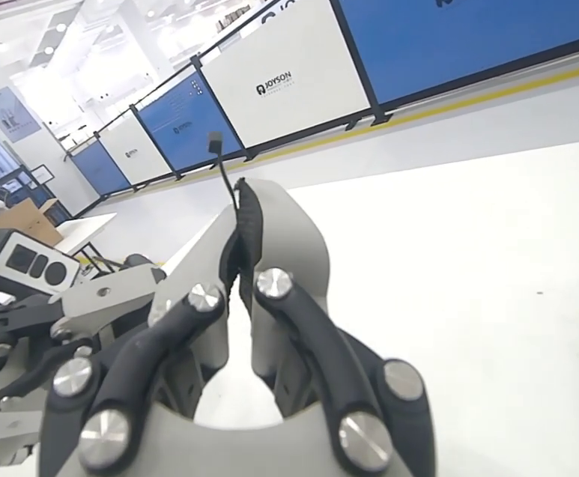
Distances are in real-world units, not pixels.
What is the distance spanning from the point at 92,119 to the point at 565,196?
5998 millimetres

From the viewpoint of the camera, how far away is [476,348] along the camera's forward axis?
0.874 feet

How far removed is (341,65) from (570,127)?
1366mm

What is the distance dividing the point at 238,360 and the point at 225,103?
3.03 m

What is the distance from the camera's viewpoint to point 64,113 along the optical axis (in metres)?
4.87

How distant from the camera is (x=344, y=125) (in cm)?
270.7

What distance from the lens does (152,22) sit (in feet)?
16.17

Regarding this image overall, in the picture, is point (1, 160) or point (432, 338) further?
point (1, 160)

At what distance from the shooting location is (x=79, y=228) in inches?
62.74

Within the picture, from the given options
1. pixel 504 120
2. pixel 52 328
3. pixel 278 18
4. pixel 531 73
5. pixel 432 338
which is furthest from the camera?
pixel 278 18

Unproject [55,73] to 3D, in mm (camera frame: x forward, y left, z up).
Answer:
(4758, 3748, 2666)

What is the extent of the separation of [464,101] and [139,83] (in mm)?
4919

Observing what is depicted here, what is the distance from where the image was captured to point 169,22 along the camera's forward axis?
4972mm

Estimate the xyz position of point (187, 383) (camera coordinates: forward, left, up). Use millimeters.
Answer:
(82, 25, -35)

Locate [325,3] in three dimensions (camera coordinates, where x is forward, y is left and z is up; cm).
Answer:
(210.8, -23.9, 153.8)

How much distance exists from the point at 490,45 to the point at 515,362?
2284 millimetres

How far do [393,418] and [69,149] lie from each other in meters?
5.67

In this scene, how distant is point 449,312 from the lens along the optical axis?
0.979 ft

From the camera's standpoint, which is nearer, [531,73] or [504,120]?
[504,120]

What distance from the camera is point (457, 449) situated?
0.22 m

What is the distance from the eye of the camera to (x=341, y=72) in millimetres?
2379

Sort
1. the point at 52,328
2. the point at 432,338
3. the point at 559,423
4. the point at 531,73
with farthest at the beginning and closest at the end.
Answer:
1. the point at 531,73
2. the point at 432,338
3. the point at 559,423
4. the point at 52,328

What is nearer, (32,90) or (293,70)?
(293,70)
